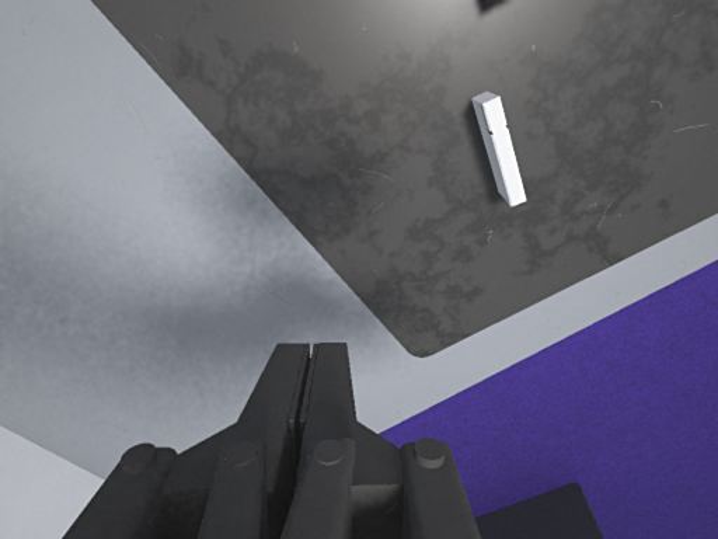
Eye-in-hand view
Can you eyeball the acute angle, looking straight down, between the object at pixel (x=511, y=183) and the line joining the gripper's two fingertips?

About 65 deg.

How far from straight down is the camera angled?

About 30 deg.

